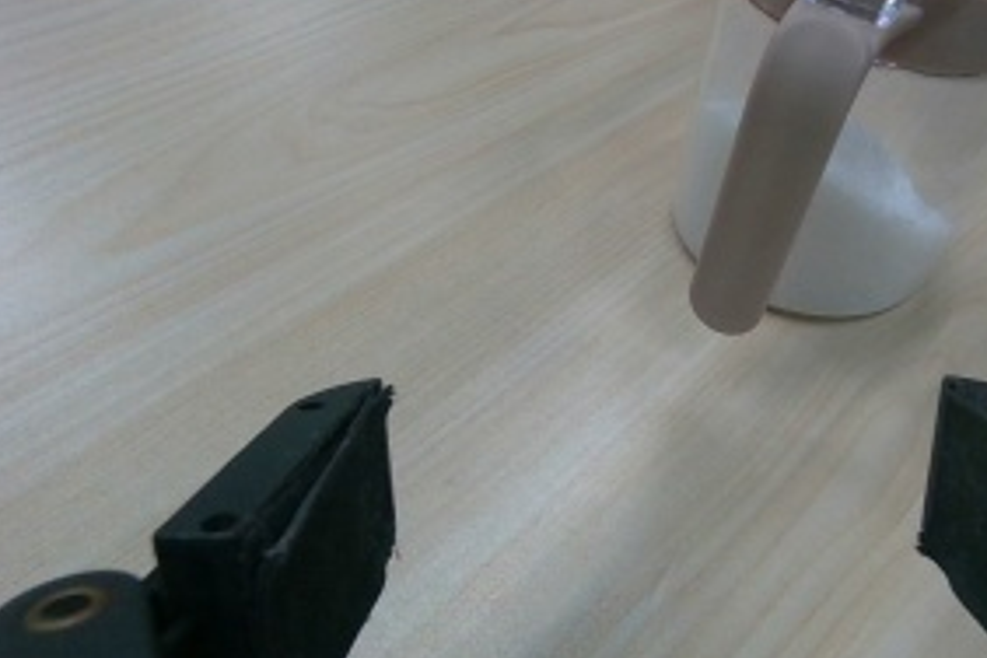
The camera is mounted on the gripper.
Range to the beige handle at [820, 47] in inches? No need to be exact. 5
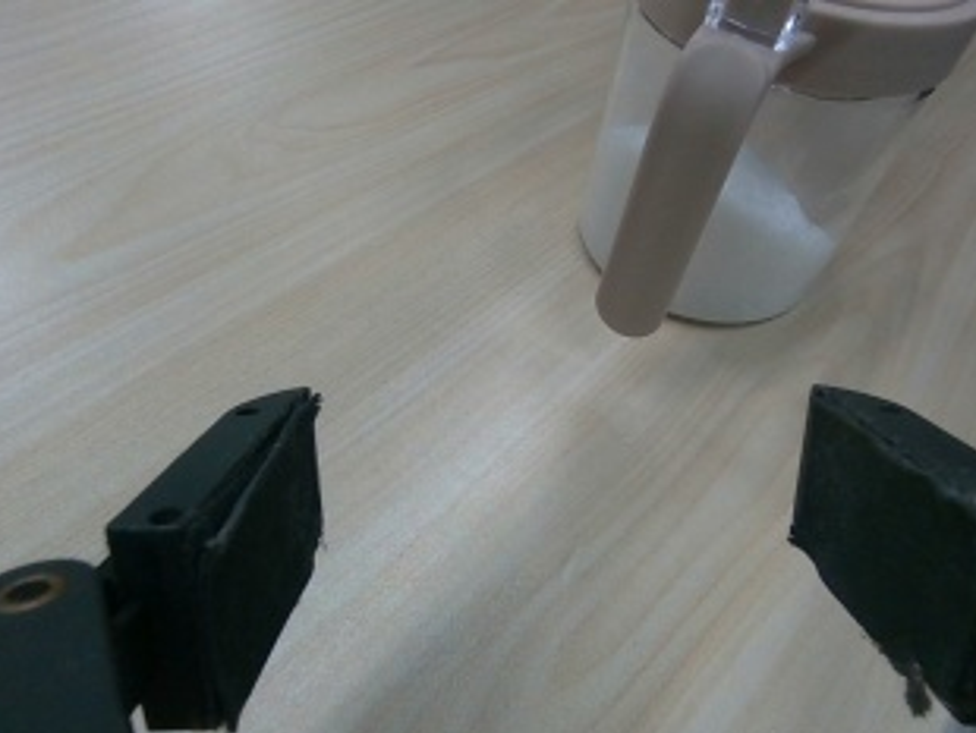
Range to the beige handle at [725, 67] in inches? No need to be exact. 5
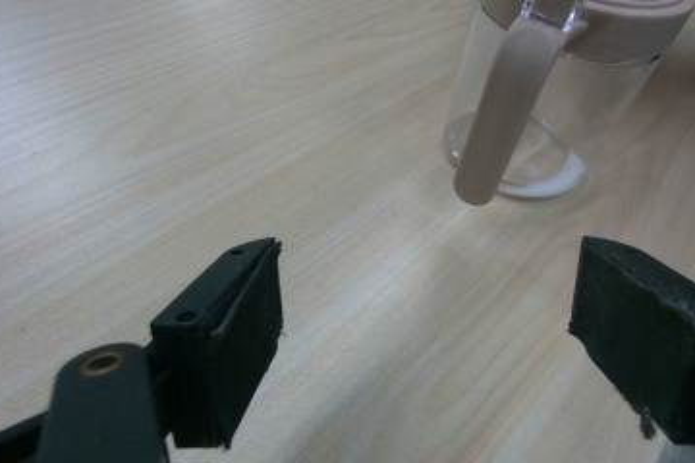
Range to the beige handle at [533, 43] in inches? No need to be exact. 5
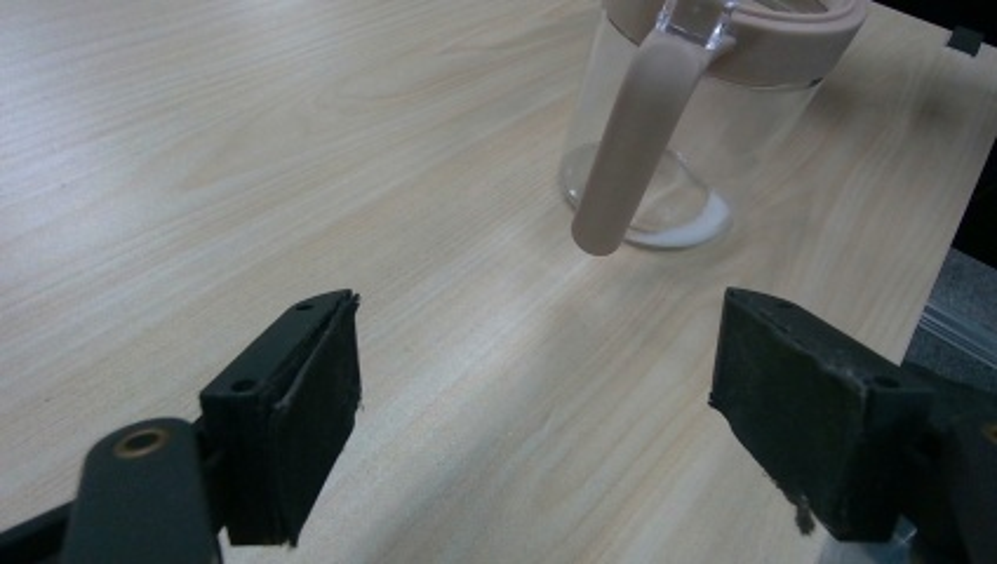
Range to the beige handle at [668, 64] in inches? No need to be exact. 5
